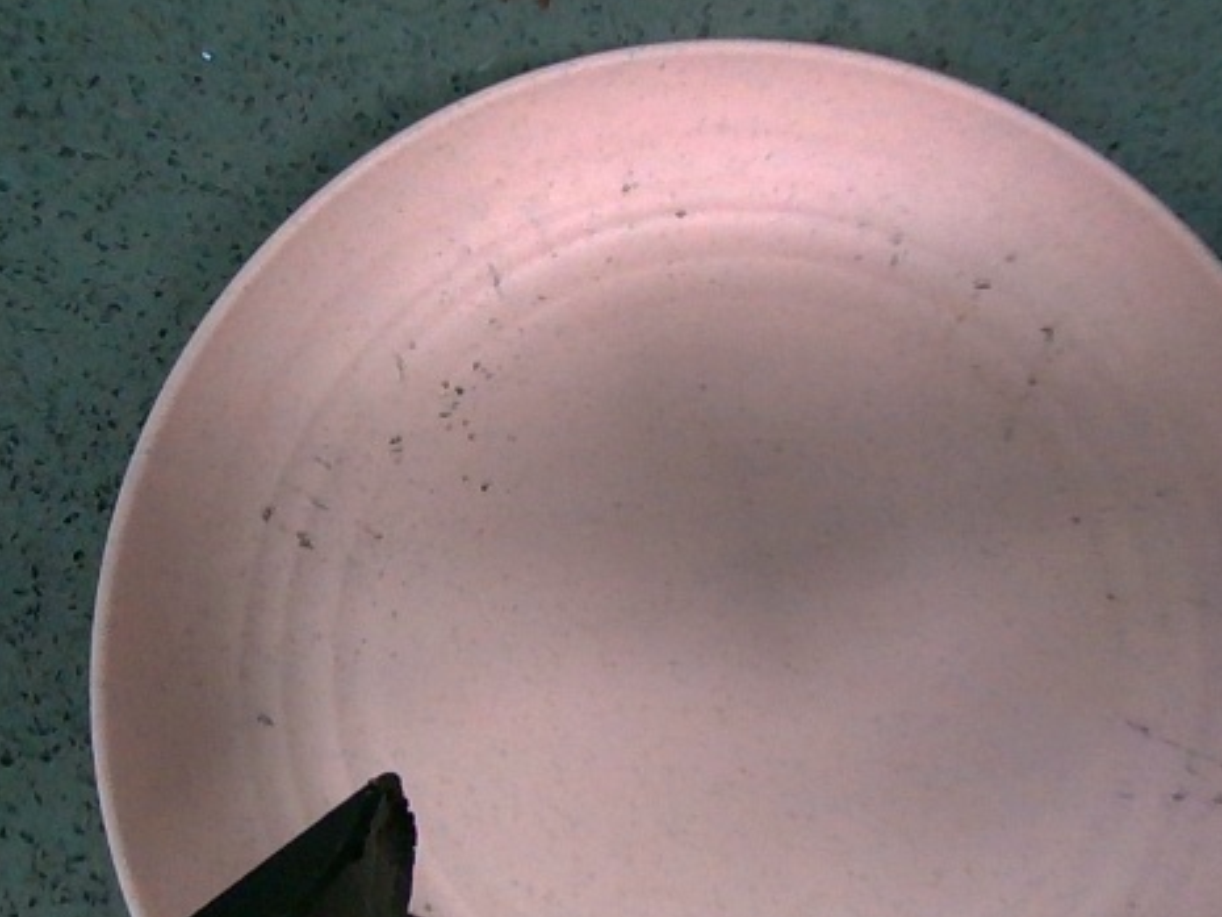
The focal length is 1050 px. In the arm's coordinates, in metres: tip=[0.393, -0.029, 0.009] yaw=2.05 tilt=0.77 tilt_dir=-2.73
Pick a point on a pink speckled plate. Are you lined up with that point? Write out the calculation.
Pink speckled plate: pixel (734, 463)
Going straight down, the gripper lands at: (747, 839)
Error right in the image ≈ -0.004 m
Error up in the image ≈ 0.074 m
Image right, in the arm's axes = (cos(yaw), sin(yaw)) = (cos(2.05), sin(2.05)) = (-0.461, 0.887)
Image up, in the arm's axes = (-sin(yaw), cos(yaw)) = (-0.887, -0.461)
Move = error right × image right + error up × image up = -0.004 × (-0.461, 0.887) + 0.074 × (-0.887, -0.461) = (-0.064, -0.038) m
New position = tip + move = (0.393, -0.029) + (-0.064, -0.038) = (0.329, -0.067) m
Length of the move = √((-0.064)² + (-0.038)²) = 0.074 m
Lined up (within 0.02 m)? 0.074 ≥ 0.02, so no
